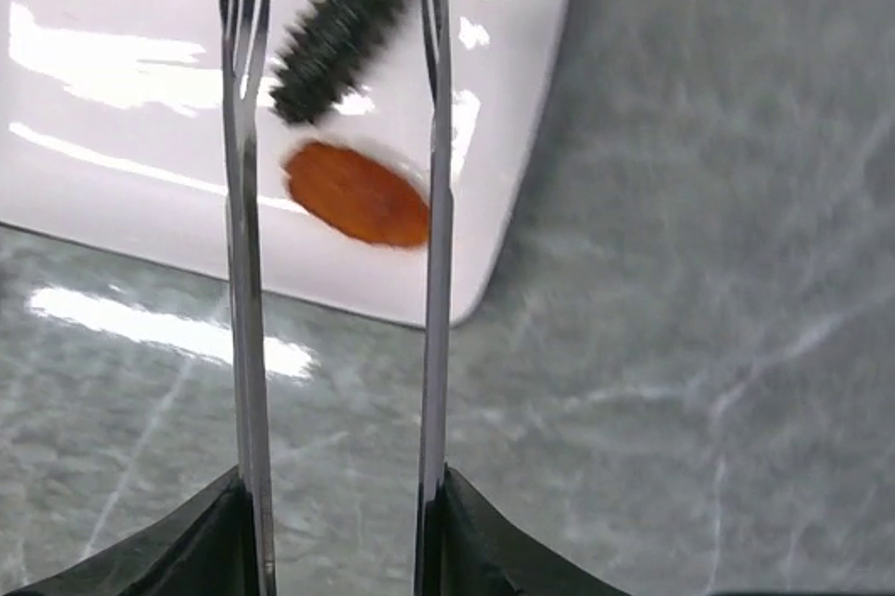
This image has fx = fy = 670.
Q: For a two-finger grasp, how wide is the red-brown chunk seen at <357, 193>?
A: I'd say 32 millimeters.
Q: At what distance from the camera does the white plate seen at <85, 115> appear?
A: 290 millimeters.
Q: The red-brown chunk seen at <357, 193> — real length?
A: close to 66 millimeters
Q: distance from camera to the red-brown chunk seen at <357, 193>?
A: Close to 266 millimeters.
